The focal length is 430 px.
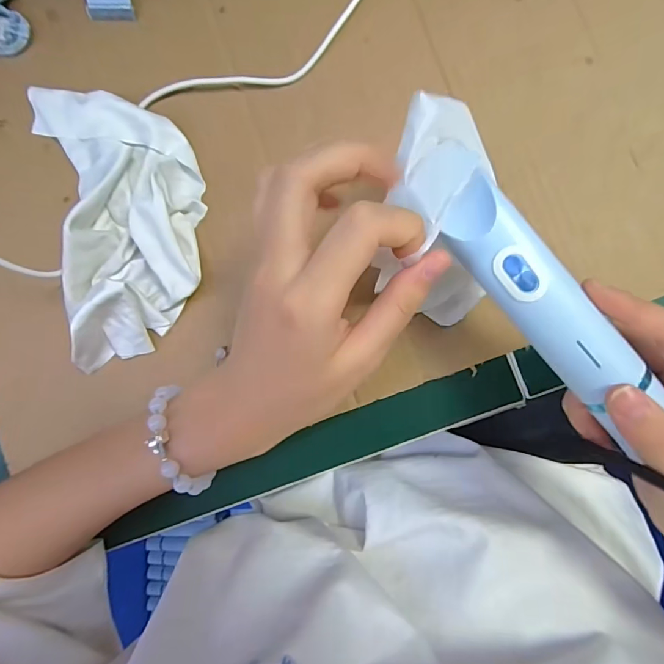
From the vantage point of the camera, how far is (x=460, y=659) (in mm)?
261

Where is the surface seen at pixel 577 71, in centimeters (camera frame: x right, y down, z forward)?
(14.9, -15.7, 25.2)

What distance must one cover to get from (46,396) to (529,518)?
1.100 feet

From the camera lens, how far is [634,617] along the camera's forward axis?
0.282 metres

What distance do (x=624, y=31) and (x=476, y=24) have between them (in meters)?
0.087

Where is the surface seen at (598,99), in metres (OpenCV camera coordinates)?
(0.161, -0.140, 0.252)

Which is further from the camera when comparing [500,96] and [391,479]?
[391,479]

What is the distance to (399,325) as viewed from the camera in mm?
178

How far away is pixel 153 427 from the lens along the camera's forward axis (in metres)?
0.208

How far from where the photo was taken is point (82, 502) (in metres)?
0.238

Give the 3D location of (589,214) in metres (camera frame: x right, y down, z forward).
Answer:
(0.156, -0.071, 0.254)

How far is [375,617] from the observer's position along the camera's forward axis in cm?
25.0

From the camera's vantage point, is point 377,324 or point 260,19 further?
point 260,19

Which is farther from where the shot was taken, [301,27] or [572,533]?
[572,533]

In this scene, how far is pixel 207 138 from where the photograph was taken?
0.271 metres

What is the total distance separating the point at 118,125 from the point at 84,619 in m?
0.296

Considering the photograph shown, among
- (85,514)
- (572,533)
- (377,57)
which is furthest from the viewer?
(572,533)

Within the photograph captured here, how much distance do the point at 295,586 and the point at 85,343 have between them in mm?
188

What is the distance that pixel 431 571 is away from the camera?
291mm

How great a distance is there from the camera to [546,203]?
25.4 cm

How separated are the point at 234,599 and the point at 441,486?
0.151 meters

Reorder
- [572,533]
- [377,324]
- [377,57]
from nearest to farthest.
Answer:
1. [377,324]
2. [377,57]
3. [572,533]

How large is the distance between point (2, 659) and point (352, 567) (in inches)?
6.98
